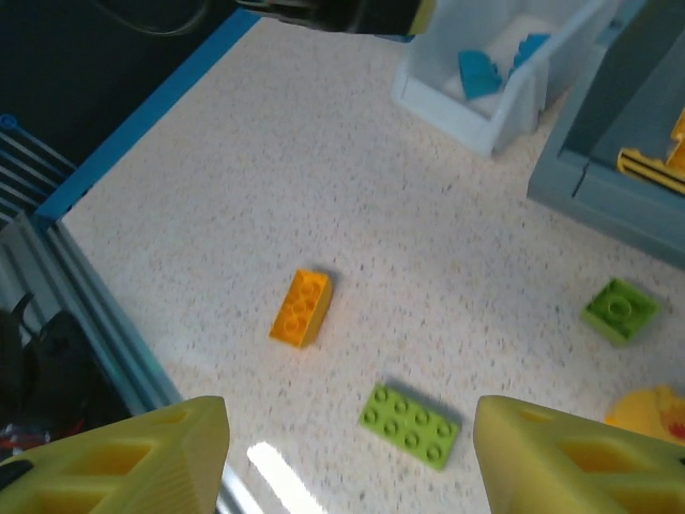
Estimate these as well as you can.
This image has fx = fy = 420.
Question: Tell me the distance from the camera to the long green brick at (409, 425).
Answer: It's roughly 28.3 centimeters from the lens.

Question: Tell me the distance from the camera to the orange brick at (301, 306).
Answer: It's roughly 35.2 centimeters from the lens.

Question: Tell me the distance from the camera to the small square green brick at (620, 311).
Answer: It's roughly 26.9 centimeters from the lens.

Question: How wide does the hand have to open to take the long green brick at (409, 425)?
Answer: Just about 3.2 centimeters.

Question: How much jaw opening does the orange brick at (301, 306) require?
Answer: I'd put it at 3.6 centimeters.

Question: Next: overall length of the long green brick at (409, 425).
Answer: About 6.3 centimeters.

